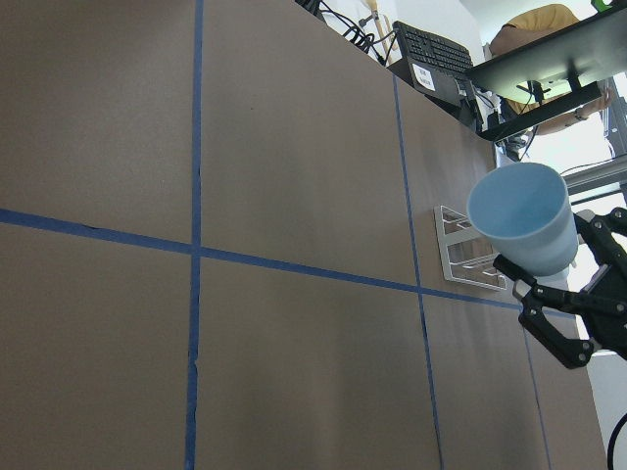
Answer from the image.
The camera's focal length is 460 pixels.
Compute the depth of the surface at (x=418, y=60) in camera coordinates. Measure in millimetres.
1129 millimetres
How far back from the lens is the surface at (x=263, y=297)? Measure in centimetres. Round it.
48 centimetres
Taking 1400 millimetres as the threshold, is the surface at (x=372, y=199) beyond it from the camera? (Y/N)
N
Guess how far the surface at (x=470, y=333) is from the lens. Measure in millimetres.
790 millimetres
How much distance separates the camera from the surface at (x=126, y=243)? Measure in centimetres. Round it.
39 centimetres
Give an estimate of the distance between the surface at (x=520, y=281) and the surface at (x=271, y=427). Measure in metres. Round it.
0.27 metres
